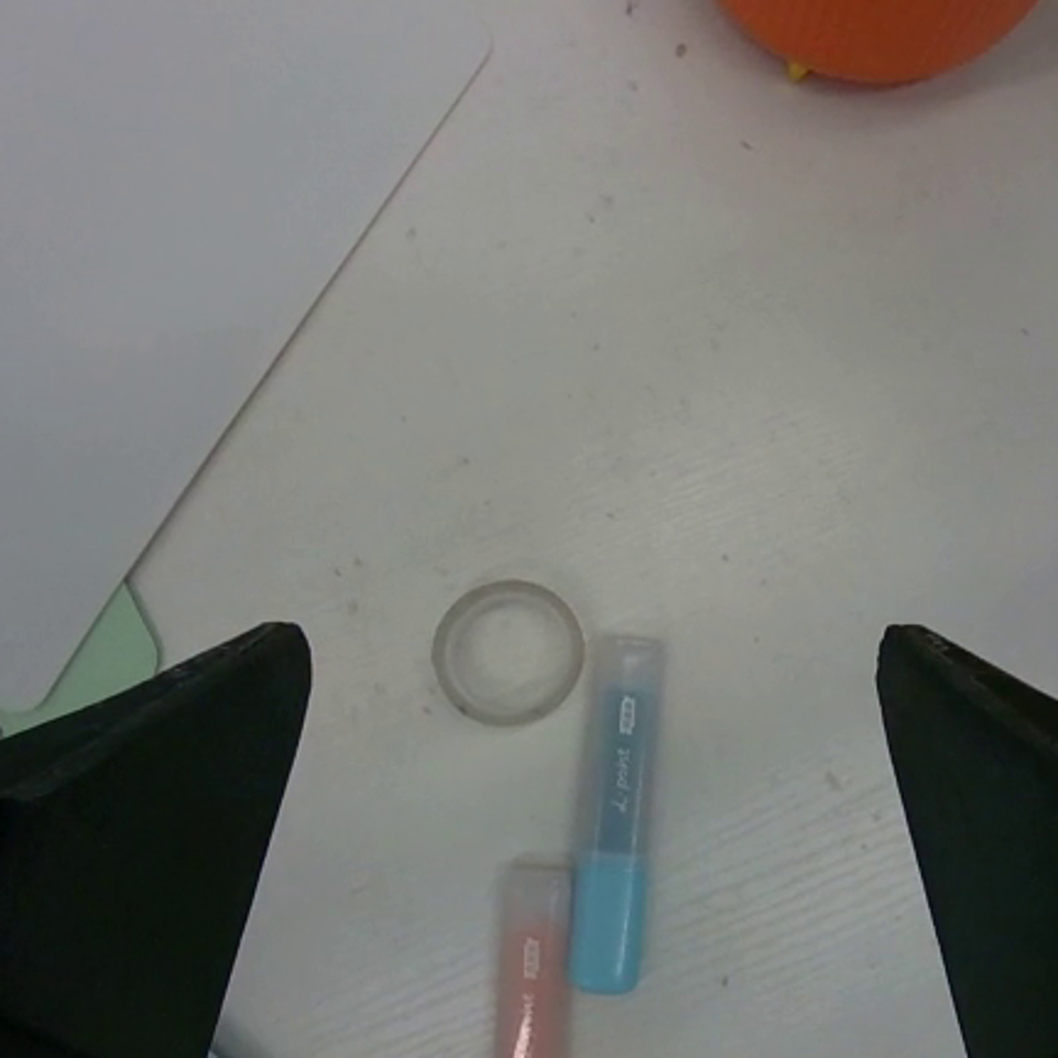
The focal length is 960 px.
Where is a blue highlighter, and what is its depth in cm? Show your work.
Location: (630, 664)
Edges: (602, 994), (632, 637)
Size in pixels = √((632 - 602)² + (994 - 637)²) = 358 px
Actual size ≈ 11.7 cm
Distance = focal length · actual size / size in pixels = 960 · 11.7 / 358 = 31.4 cm
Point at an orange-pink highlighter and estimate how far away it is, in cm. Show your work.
Location: (537, 890)
Edges: (497, 985), (566, 988)
Size in pixels = √((566 - 497)² + (988 - 985)²) = 69 px
Actual size ≈ 2.3 cm
Distance = focal length · actual size / size in pixels = 960 · 2.3 / 69 = 32.0 cm
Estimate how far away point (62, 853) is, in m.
0.085
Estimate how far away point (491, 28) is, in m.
0.373
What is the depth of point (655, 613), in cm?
34.4
